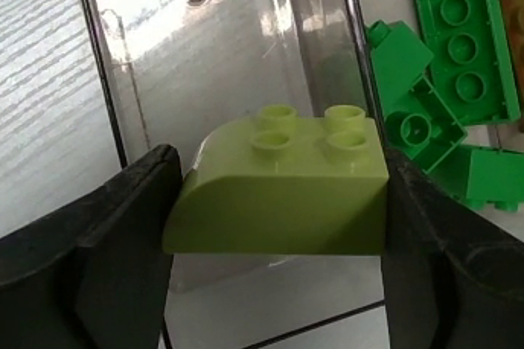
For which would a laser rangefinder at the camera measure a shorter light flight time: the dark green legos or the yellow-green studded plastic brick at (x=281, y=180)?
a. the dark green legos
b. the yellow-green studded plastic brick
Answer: b
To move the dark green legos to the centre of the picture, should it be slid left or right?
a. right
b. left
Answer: b
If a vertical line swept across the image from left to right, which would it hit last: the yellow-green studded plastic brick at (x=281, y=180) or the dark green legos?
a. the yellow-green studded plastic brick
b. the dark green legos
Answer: b
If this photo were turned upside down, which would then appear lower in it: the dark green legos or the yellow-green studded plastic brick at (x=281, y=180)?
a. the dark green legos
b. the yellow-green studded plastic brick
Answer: a
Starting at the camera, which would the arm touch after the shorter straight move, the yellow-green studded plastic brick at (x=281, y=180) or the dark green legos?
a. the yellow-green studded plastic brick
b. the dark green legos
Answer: a
